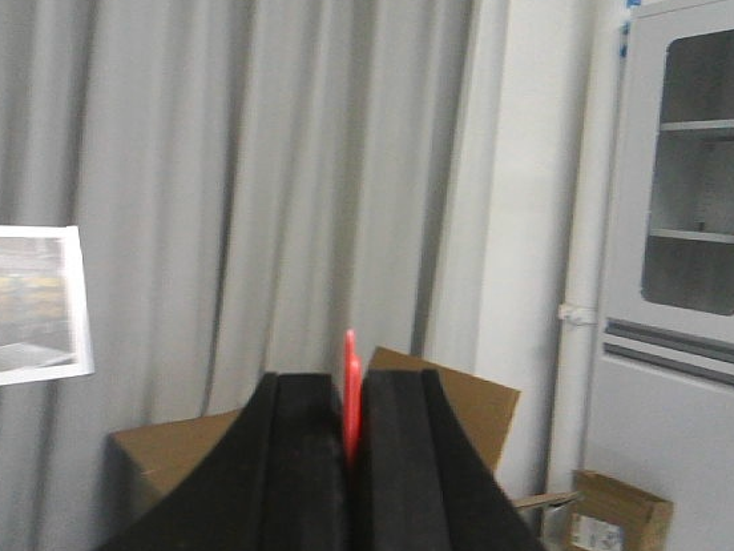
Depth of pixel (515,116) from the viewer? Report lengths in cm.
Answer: 179.3 cm
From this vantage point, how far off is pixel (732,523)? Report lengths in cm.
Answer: 149.8 cm
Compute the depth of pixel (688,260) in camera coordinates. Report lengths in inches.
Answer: 62.1 in
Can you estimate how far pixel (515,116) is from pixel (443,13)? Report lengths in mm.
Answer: 343 mm
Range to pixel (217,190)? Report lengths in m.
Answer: 1.463 m
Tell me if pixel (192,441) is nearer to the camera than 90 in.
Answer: yes
